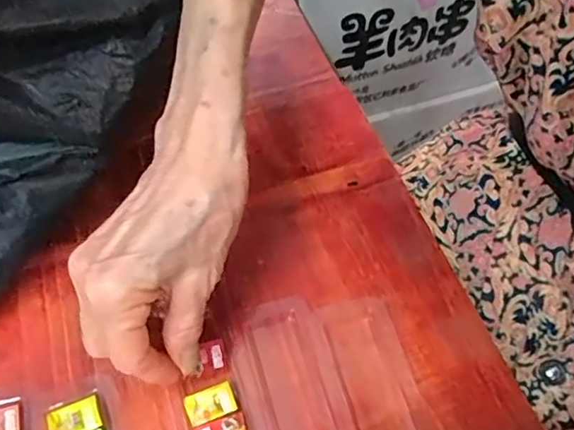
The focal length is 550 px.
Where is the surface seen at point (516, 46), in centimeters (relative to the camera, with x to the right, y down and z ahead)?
(12.5, -9.2, 29.8)

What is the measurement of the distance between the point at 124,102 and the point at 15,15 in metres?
0.07

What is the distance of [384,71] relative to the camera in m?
0.84

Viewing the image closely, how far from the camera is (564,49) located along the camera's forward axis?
254 mm

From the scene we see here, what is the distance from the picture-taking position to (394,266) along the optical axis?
1.121 ft

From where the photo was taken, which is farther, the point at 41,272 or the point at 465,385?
the point at 41,272

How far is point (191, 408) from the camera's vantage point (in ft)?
0.94

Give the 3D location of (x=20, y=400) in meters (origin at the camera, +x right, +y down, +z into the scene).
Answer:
(-0.140, 0.098, 0.291)

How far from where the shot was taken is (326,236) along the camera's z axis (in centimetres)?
35.5

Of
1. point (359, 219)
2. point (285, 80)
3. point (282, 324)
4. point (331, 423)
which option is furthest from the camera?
point (285, 80)

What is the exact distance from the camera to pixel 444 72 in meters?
0.90

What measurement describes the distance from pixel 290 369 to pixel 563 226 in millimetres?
178

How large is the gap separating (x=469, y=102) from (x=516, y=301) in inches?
28.31

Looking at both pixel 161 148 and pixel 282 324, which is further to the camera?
pixel 282 324

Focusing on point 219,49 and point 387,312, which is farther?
point 387,312

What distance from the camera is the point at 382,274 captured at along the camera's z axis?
0.34 metres

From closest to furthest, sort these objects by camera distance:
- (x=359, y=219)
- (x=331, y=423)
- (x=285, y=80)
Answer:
1. (x=331, y=423)
2. (x=359, y=219)
3. (x=285, y=80)

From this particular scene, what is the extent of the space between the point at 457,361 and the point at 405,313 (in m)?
0.04

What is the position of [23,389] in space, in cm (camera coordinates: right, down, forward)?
(-14.0, 9.3, 29.4)

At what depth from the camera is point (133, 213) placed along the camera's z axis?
248 millimetres

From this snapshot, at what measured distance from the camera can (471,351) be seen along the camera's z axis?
1.025 feet

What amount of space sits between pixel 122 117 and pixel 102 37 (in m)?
0.05

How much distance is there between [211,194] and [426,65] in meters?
0.71
